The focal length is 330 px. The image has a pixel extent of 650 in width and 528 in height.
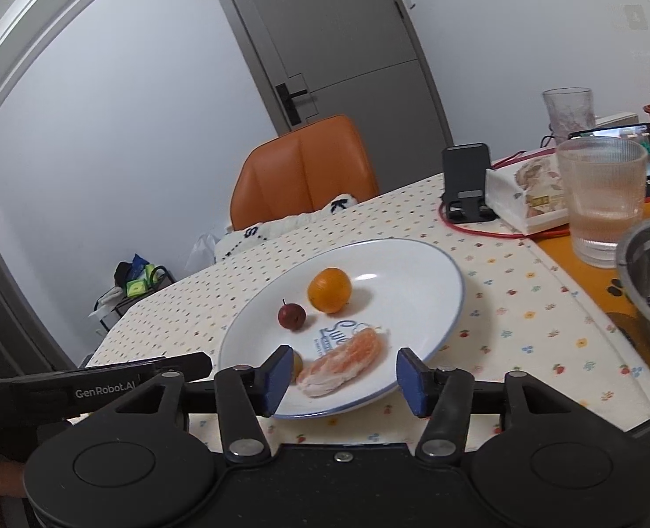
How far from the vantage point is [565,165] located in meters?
0.208

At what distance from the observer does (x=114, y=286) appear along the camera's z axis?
1.987 metres

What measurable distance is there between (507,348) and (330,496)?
0.196 meters

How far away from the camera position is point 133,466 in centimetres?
4.4

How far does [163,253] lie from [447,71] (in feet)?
6.292

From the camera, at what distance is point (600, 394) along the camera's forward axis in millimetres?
127

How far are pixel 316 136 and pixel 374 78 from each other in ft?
3.194

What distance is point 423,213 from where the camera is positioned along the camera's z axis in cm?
43.8

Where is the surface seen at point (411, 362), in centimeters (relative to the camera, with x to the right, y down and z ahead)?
(3.1, 3.6, 11.2)

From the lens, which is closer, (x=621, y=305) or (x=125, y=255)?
(x=621, y=305)

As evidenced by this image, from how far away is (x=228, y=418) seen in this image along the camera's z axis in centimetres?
6.7

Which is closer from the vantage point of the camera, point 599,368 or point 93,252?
point 599,368

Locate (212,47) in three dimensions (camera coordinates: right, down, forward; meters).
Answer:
(-0.621, -1.168, 1.412)

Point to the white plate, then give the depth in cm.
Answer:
(435, 266), 26.0 cm

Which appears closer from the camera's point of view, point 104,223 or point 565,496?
point 565,496

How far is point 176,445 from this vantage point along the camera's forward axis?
0.053 meters

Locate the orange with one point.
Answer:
[329,289]

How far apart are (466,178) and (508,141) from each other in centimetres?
94.0

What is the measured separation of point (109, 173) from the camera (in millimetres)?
1668
